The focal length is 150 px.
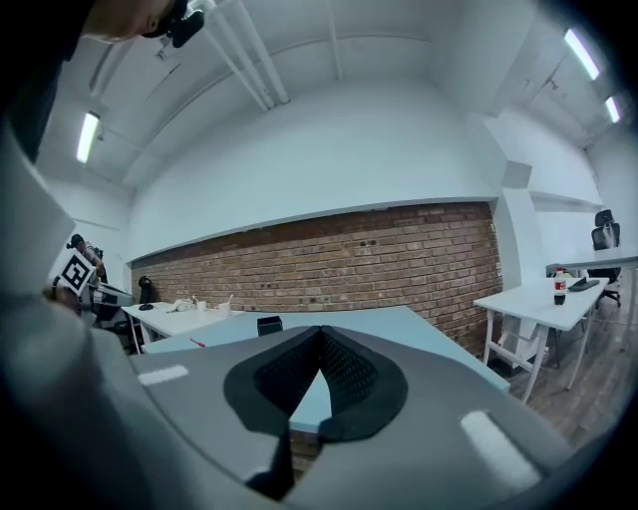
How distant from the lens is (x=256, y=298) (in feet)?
3.50

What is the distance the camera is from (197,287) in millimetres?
1222

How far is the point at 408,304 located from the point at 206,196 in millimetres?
1860

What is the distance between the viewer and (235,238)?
3.823ft

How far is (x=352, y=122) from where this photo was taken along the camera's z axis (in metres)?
0.92

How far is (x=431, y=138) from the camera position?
30.80 inches

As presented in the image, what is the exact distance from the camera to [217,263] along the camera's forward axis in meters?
1.19

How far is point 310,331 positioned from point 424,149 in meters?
1.25

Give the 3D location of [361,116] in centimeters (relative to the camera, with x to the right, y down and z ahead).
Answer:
(31.1, -108.7, 91.5)

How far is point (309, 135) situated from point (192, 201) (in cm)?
129.8

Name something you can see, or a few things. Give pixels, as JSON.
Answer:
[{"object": "small red stroke", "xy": [196, 342]}]

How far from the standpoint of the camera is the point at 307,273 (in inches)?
39.62

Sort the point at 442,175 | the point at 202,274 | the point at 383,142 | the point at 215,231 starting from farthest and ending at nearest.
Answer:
the point at 202,274 → the point at 215,231 → the point at 383,142 → the point at 442,175

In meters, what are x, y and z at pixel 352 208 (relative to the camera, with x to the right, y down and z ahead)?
(0.188, -0.280, 0.891)

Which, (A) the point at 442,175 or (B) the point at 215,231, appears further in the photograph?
(B) the point at 215,231

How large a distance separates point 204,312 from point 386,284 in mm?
1362

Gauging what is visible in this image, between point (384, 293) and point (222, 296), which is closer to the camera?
point (384, 293)

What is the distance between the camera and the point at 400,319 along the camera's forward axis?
63.5 cm
